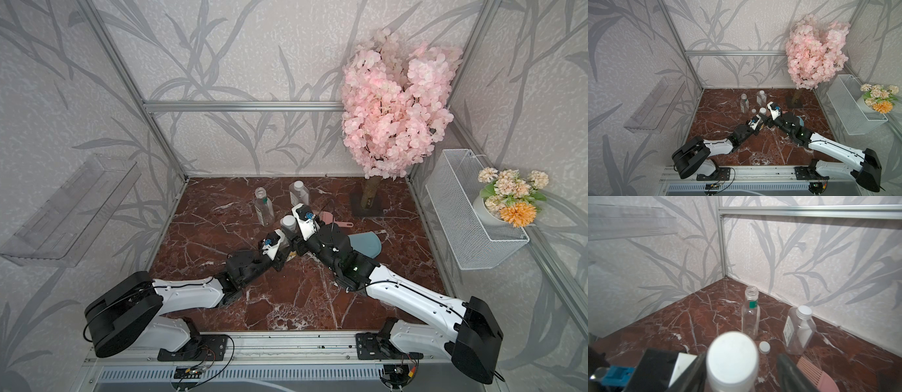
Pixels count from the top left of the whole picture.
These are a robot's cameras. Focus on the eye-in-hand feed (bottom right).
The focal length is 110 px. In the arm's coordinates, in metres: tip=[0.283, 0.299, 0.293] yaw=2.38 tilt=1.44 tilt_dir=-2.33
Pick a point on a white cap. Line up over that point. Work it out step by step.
White cap: at (732, 359)
Spot straight below the gripper: (742, 357)
Gap right in the picture: about -0.007 m
Gap up in the picture: about -0.009 m
Picture right, in the arm's axes = (cos(yaw), sin(yaw)) = (cos(2.38), sin(2.38)) = (-0.724, 0.690)
Picture up, in the arm's axes = (-sin(yaw), cos(yaw)) = (-0.690, -0.724)
Move = gap right * picture right + gap up * picture up = -0.007 * (-0.724, 0.690) + (-0.009) * (-0.690, -0.724) = (0.011, 0.002) m
Target = tip + move = (0.283, 0.299) + (0.011, 0.002) = (0.294, 0.301) m
Length of the move = sqrt(0.011^2 + 0.002^2) = 0.011 m
Lined up before the move (within 0.02 m)? 0.011 < 0.02, so yes
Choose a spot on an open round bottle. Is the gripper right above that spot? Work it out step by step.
Open round bottle: at (750, 314)
Spot straight below the gripper: (742, 357)
Gap right in the picture: about 0.023 m
Gap up in the picture: about 0.214 m
Picture right, in the arm's axes = (cos(yaw), sin(yaw)) = (cos(2.38), sin(2.38)) = (-0.724, 0.690)
Picture up, in the arm's axes = (-sin(yaw), cos(yaw)) = (-0.690, -0.724)
Move = gap right * picture right + gap up * picture up = 0.023 * (-0.724, 0.690) + 0.214 * (-0.690, -0.724) = (-0.164, -0.139) m
Target = tip + move = (0.283, 0.299) + (-0.164, -0.139) = (0.119, 0.160) m
Length of the move = sqrt((-0.164)^2 + (-0.139)^2) = 0.215 m
Lined up (within 0.02 m)? 0.215 >= 0.02, so no
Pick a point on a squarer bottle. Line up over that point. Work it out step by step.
Squarer bottle: at (798, 330)
Spot straight below the gripper: (742, 357)
Gap right in the picture: about 0.162 m
Gap up in the picture: about 0.162 m
Picture right, in the arm's axes = (cos(yaw), sin(yaw)) = (cos(2.38), sin(2.38)) = (-0.724, 0.690)
Picture up, in the arm's axes = (-sin(yaw), cos(yaw)) = (-0.690, -0.724)
Move = gap right * picture right + gap up * picture up = 0.162 * (-0.724, 0.690) + 0.162 * (-0.690, -0.724) = (-0.229, -0.006) m
Target = tip + move = (0.283, 0.299) + (-0.229, -0.006) = (0.054, 0.293) m
Length of the move = sqrt((-0.229)^2 + (-0.006)^2) = 0.229 m
Lined up before the move (within 0.02 m)? 0.229 >= 0.02, so no
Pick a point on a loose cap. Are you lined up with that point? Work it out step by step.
Loose cap: at (764, 347)
Spot straight below the gripper: (742, 357)
Gap right in the picture: about 0.075 m
Gap up in the picture: about 0.179 m
Picture right, in the arm's axes = (cos(yaw), sin(yaw)) = (cos(2.38), sin(2.38)) = (-0.724, 0.690)
Picture up, in the arm's axes = (-sin(yaw), cos(yaw)) = (-0.690, -0.724)
Move = gap right * picture right + gap up * picture up = 0.075 * (-0.724, 0.690) + 0.179 * (-0.690, -0.724) = (-0.178, -0.078) m
Target = tip + move = (0.283, 0.299) + (-0.178, -0.078) = (0.105, 0.221) m
Length of the move = sqrt((-0.178)^2 + (-0.078)^2) = 0.194 m
Lined up (within 0.02 m)? 0.194 >= 0.02, so no
